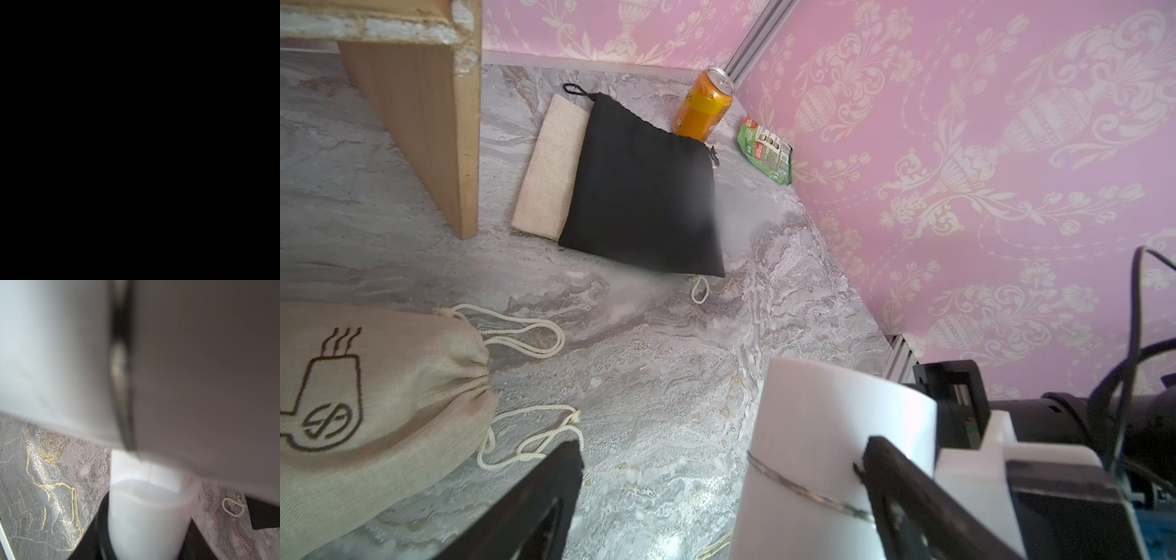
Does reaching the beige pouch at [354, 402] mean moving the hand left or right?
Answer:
Left
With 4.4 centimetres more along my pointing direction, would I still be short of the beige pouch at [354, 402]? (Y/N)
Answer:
Y
